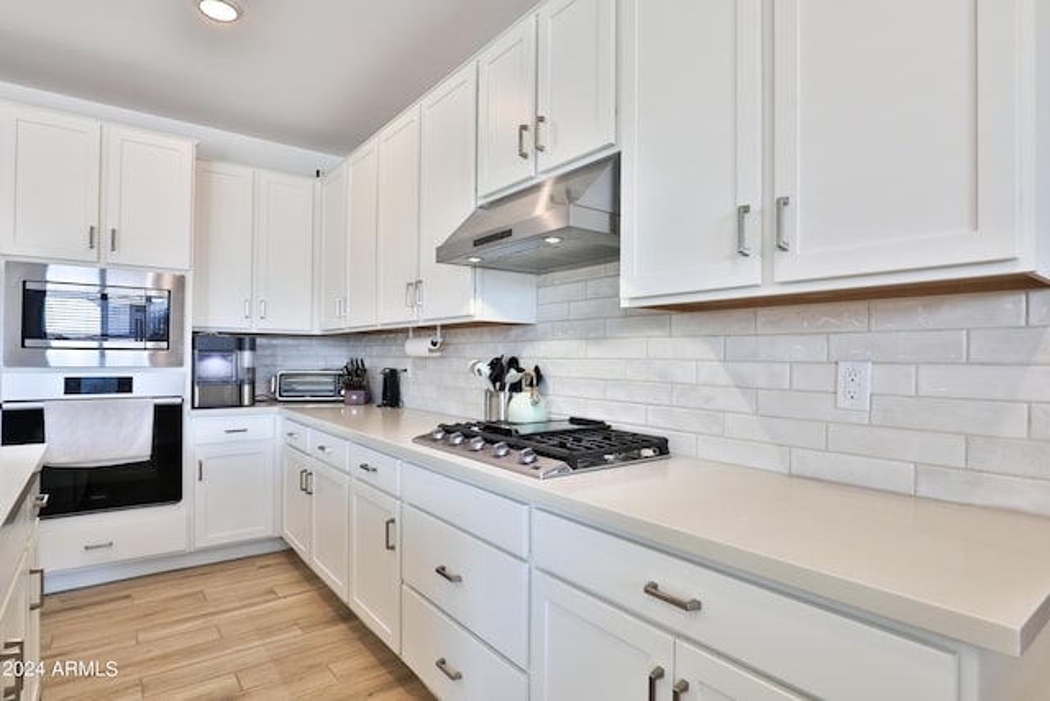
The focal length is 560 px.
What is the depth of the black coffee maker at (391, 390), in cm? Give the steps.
Edge pixels: (391, 367), (390, 407)
Real span ≈ 24.3 cm
Span in the image = sqrt((391 - 390)^2 + (407 - 367)^2) = 40 px
Depth = focal length * real span / span in the image = 560 * 24.3 / 40 = 340.2 cm
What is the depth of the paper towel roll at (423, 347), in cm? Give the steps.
Edge pixels: (404, 348), (441, 346)
Real span ≈ 18.7 cm
Span in the image = sqrt((441 - 404)^2 + (348 - 346)^2) = 37 px
Depth = focal length * real span / span in the image = 560 * 18.7 / 37 = 283.0 cm
